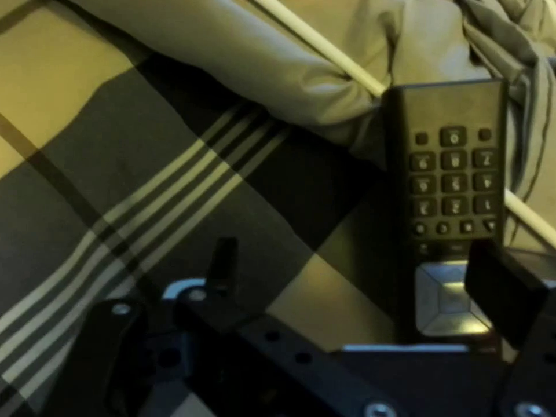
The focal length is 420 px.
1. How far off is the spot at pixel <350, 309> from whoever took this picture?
roughly 23 centimeters
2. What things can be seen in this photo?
Remote, plaid fabric, thin white stick or cord, black gripper
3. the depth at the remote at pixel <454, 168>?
roughly 18 centimeters
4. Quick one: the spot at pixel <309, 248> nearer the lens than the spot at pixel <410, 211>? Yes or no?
no
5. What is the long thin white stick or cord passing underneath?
The remote control
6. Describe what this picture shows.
A dark remote control with number buttons lies on rumpled plaid fabric, with black gripper parts in the foreground.
